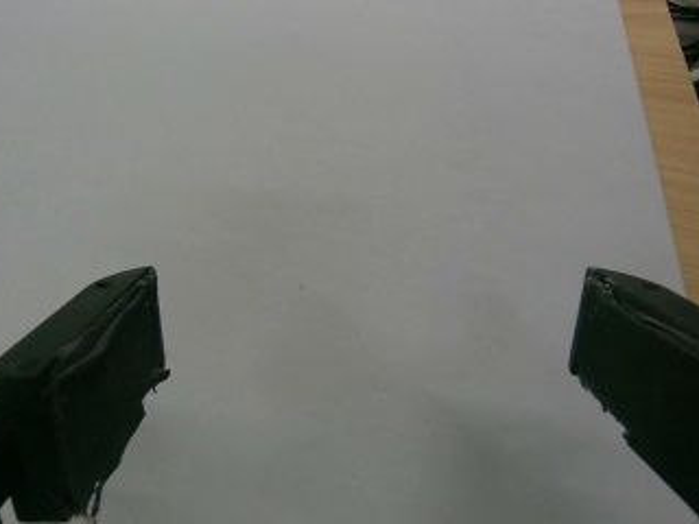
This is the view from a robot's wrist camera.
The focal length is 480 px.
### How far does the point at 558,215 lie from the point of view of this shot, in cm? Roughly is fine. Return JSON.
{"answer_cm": 17}

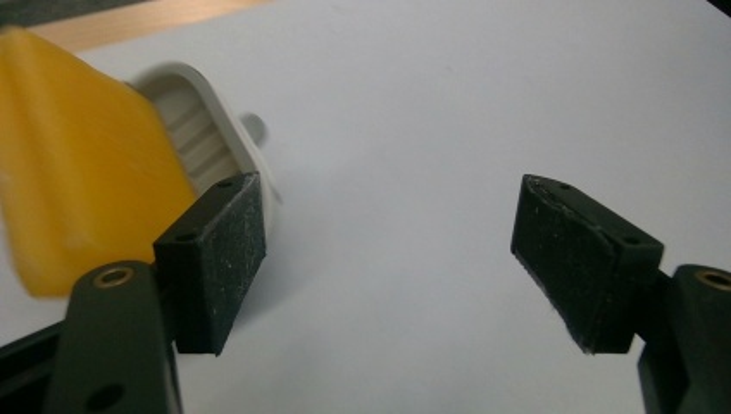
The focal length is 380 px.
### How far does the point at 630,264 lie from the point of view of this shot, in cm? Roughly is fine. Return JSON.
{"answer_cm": 7}

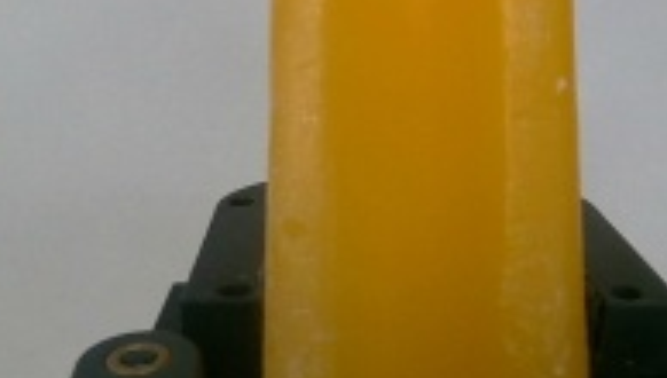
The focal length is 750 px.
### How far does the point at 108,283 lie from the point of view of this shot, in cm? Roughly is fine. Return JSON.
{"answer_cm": 18}

